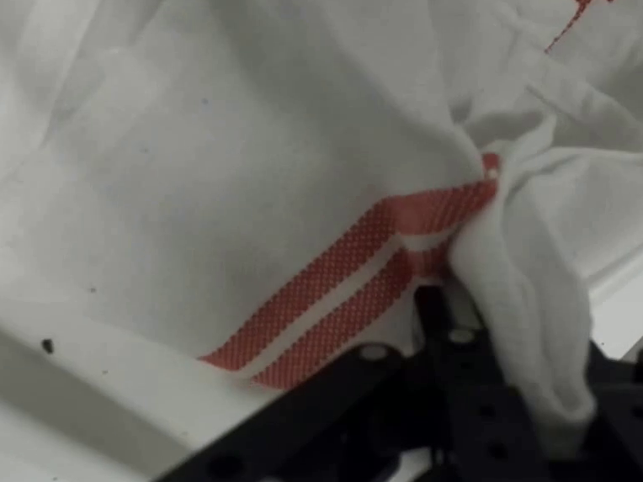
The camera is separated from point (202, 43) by 15 cm.
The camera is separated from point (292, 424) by 10 cm.
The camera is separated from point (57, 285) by 17 cm.
